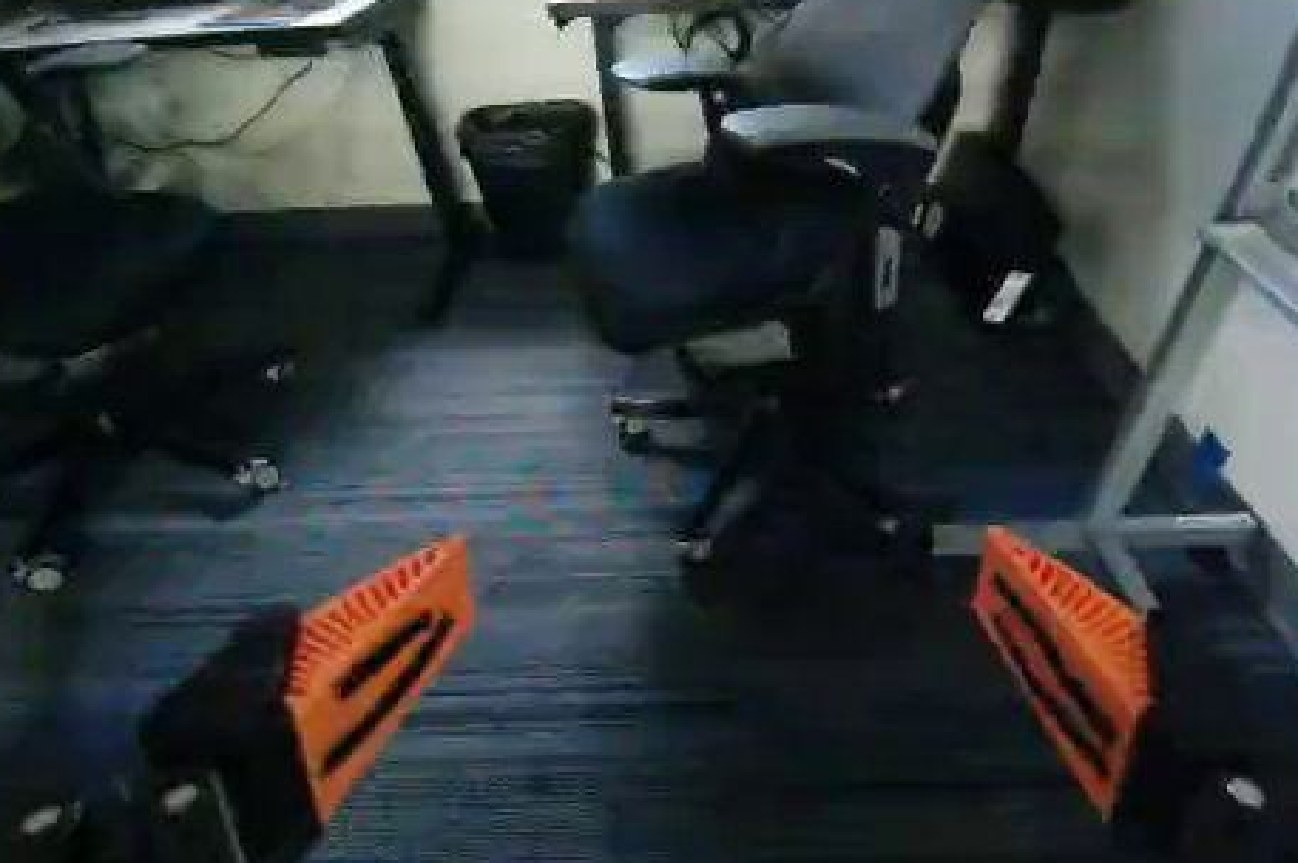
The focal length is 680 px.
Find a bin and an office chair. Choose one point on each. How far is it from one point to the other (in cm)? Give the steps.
Bin: pixel (529, 177), depth ≈ 187.2 cm
Office chair: pixel (765, 228), depth ≈ 102.3 cm
Offset across the image ≈ 69.0 cm
Depth offset = 187.2 − 102.3 = 84.9 cm
Distance = √(offset across the image² + depth offset²) = √(69.0² + 84.9²) = 109.4 cm
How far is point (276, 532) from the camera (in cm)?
128.0
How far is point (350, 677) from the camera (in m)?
0.134
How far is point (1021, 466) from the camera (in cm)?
135.8
